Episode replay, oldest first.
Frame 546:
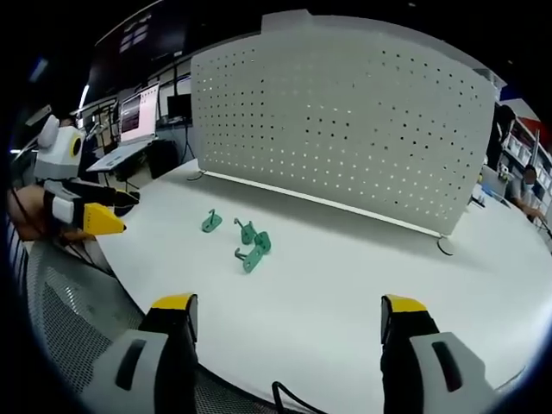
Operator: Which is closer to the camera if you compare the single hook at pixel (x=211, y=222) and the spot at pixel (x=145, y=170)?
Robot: The single hook at pixel (x=211, y=222).
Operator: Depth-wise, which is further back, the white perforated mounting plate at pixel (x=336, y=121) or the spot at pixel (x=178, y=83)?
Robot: The spot at pixel (x=178, y=83).
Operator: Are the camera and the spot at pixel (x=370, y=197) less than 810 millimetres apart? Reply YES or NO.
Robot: YES.
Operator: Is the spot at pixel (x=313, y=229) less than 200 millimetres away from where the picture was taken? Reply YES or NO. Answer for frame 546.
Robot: NO.
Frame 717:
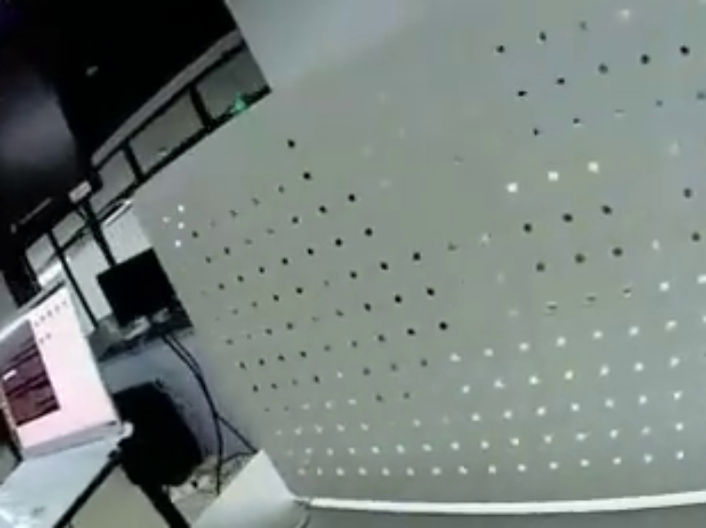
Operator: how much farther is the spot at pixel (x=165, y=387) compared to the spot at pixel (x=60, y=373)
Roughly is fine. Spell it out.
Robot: One thousand seven hundred seventy-two millimetres.
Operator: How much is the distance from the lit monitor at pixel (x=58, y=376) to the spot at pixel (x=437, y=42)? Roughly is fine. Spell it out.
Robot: Six hundred ninety-three millimetres.
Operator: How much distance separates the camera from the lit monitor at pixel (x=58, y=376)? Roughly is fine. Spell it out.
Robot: Six hundred thirty-six millimetres.
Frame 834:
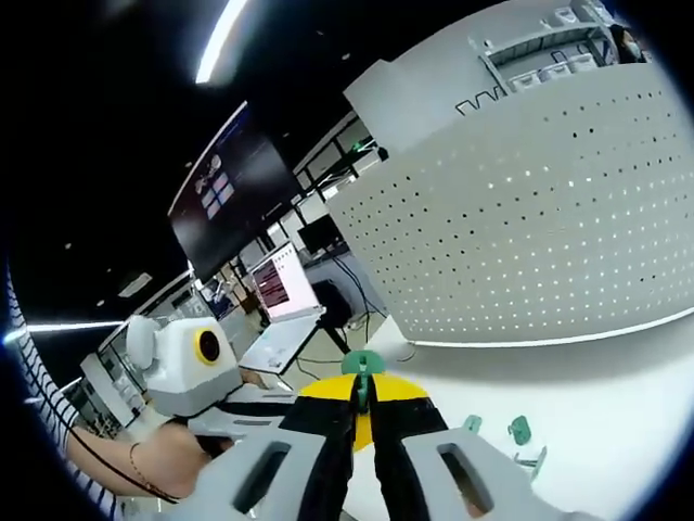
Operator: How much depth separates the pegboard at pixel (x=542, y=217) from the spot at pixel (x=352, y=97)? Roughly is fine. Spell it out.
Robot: Two thousand one hundred forty-one millimetres.
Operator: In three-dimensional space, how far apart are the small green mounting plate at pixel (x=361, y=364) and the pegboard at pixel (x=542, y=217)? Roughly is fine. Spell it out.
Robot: Two hundred sixty-two millimetres.
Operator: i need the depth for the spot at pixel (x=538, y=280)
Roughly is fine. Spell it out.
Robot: Two hundred fifty-one millimetres.
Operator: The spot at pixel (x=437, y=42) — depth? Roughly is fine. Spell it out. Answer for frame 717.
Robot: Two hundred sixty-four millimetres.
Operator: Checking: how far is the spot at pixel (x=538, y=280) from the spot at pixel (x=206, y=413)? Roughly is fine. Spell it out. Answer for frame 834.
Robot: Three hundred eighty-seven millimetres.
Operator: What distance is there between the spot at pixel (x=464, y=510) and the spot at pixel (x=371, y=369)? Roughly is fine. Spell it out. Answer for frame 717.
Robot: One hundred fifty-eight millimetres.
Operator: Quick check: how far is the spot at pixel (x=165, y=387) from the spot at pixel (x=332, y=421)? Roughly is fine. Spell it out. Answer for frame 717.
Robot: Two thousand two hundred eighty millimetres.
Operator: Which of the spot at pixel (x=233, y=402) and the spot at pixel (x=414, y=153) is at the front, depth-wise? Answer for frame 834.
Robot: The spot at pixel (x=233, y=402).
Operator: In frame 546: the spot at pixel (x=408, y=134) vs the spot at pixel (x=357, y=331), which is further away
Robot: The spot at pixel (x=408, y=134).
